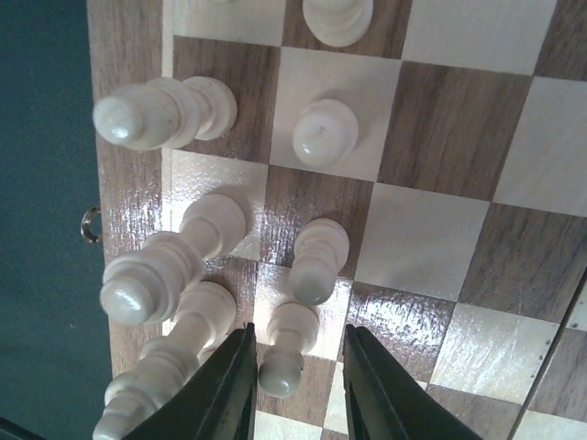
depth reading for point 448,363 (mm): 110
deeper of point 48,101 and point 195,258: point 48,101
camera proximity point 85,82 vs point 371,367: point 371,367
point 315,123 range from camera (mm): 69
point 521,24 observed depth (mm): 79
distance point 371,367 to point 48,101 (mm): 146
